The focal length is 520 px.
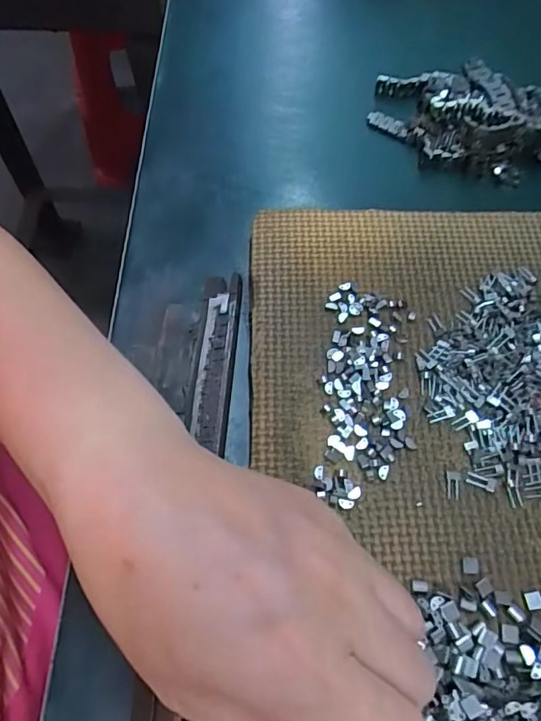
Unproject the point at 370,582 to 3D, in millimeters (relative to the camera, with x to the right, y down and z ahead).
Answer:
(32, 70, 165)

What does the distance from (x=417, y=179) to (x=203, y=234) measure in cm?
14.1

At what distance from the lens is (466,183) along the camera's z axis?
13.08 inches

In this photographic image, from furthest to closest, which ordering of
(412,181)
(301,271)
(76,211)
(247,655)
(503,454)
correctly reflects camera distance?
(76,211)
(412,181)
(301,271)
(503,454)
(247,655)

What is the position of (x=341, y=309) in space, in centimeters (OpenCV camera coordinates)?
(3.7, -2.7, 27.1)

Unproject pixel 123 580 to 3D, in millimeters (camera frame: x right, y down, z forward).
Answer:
(-42, 63, 149)

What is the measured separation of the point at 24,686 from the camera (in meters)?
0.259

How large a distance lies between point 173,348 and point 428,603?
165 mm

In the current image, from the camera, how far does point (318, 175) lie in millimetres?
331

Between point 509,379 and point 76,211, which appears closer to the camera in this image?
point 509,379

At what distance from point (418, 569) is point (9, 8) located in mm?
567

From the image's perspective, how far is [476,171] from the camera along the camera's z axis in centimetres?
32.5

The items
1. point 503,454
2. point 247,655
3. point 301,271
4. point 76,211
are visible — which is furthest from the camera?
point 76,211

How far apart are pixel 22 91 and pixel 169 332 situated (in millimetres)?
1122

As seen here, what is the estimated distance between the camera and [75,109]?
1198 millimetres

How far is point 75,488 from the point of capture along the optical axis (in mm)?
165

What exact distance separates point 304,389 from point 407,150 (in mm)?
187

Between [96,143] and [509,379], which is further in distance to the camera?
[96,143]

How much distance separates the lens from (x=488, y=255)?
29.4 centimetres

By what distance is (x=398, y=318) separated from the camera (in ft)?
0.888

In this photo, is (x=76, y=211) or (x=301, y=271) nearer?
(x=301, y=271)

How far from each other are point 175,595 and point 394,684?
0.225 ft

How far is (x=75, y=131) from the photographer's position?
4.030ft
